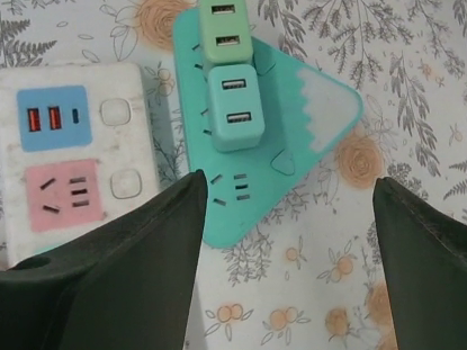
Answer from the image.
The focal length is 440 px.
(1) How far does the white power strip near (75, 158) sit from the teal plug near (233, 90)? A rough figure will do. Use a full sentence.
Solution: As the crow flies, the teal plug near (233, 90) to the white power strip near (75, 158) is 4 inches.
(2) Could you tell me the width of the teal plug near (233, 90)? A rough figure will do. Use a full sentence.
Solution: The estimated width of the teal plug near (233, 90) is 1 inch.
(3) Need the teal plug near (233, 90)'s length. A rough figure will do. Use a full sentence.
Solution: The longest side of the teal plug near (233, 90) is approximately 2 inches.
(4) Depth estimate for the teal plug near (233, 90), please. A rough figure will do. Use a full sentence.
Solution: From where the picture was taken, the teal plug near (233, 90) is about 9 inches away.
